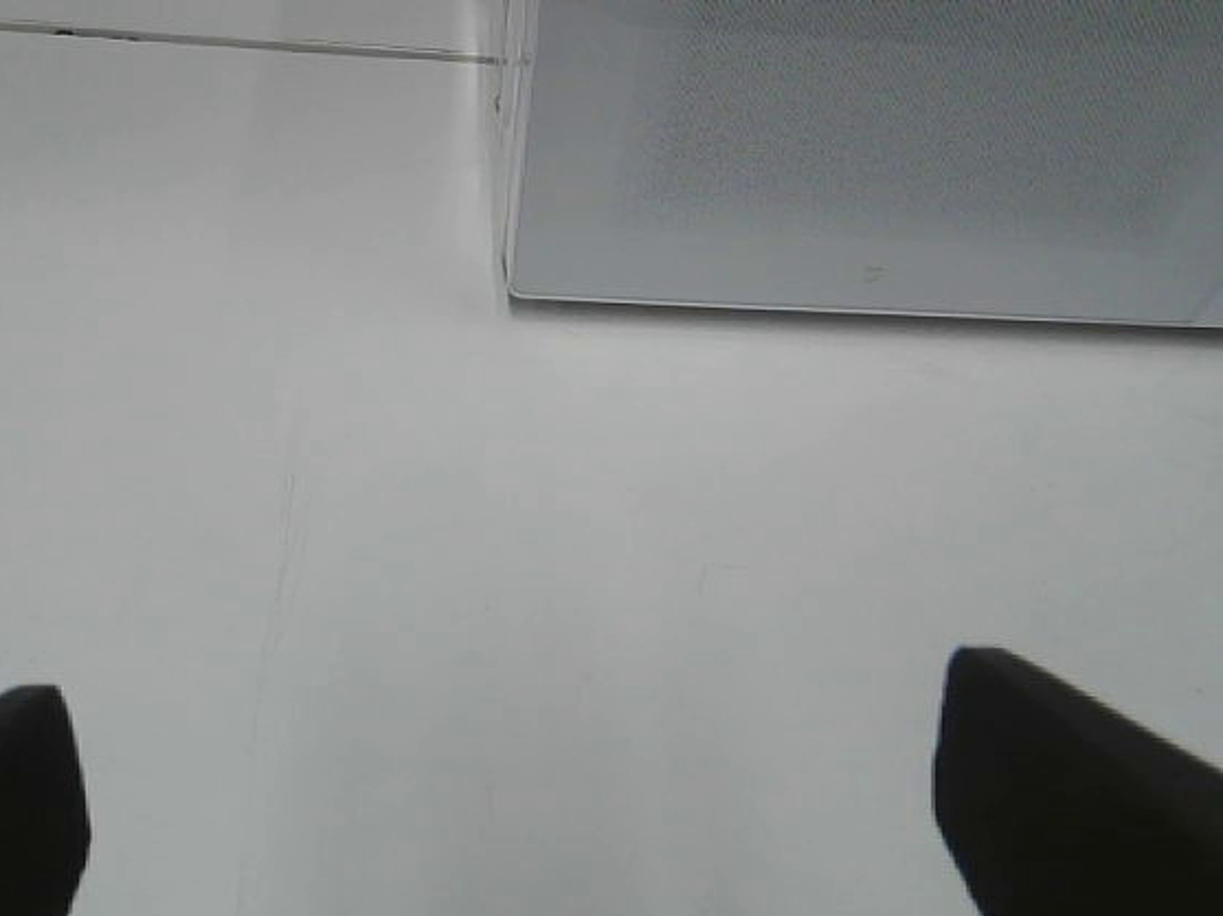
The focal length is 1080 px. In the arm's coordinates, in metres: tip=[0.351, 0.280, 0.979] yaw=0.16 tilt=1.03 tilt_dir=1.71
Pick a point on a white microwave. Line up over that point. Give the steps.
White microwave: pixel (872, 154)
Spot straight below the gripper: below the picture
Gap right in the picture ≈ 0.167 m
Gap up in the picture ≈ 0.359 m
Picture right, in the arm's axes = (cos(yaw), sin(yaw)) = (cos(0.16), sin(0.16)) = (0.987, 0.159)
Picture up, in the arm's axes = (-sin(yaw), cos(yaw)) = (-0.159, 0.987)
Move = gap right × picture right + gap up × picture up = 0.167 × (0.987, 0.159) + 0.359 × (-0.159, 0.987) = (0.108, 0.381) m
Target = tip + move = (0.351, 0.280) + (0.108, 0.381) = (0.459, 0.661) m
Distance to move = √(0.108² + 0.381²) = 0.396 m
Already lined up (within 0.02 m)? 0.396 ≥ 0.02, so no
